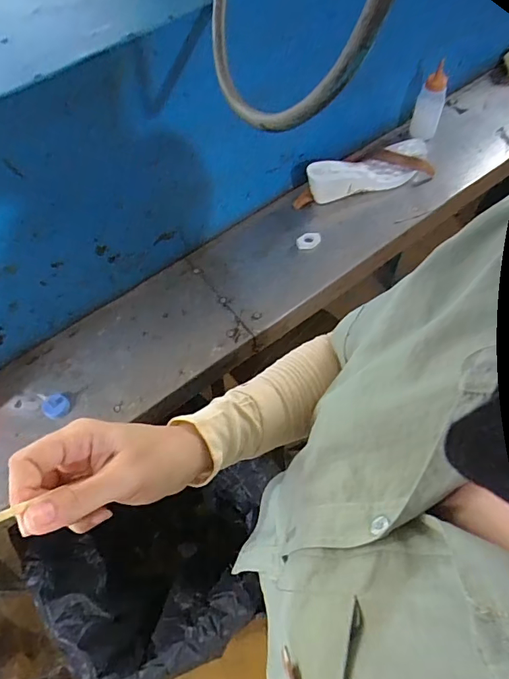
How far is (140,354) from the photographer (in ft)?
2.321

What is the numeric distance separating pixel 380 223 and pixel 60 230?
20.95 inches

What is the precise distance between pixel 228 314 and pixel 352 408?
45.7 centimetres

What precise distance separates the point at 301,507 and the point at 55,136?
480mm

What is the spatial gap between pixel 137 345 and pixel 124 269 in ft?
0.407

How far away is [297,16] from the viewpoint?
62.2 cm

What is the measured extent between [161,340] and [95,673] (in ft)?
1.756

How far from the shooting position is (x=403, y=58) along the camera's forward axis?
734 millimetres

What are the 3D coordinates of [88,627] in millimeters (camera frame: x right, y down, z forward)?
(-278, 482, 749)

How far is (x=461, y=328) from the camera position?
259mm

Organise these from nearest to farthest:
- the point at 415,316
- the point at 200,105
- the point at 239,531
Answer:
the point at 415,316 → the point at 200,105 → the point at 239,531

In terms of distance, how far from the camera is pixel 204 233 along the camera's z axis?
78.4 cm

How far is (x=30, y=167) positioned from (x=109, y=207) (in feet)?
0.393

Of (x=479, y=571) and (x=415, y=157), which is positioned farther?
(x=415, y=157)

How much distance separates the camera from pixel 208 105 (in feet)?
2.037

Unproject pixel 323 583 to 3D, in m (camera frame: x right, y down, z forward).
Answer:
(0.040, 0.142, 0.260)

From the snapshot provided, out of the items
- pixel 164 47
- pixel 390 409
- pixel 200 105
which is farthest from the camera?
pixel 200 105

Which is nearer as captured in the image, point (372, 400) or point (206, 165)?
point (372, 400)

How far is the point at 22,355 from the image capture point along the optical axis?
708 mm

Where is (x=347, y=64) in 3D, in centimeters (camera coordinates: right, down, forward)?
(6.0, -17.9, 29.1)

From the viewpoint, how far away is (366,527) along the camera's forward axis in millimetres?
257

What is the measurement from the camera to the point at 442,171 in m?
0.848

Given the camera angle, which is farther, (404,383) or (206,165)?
(206,165)
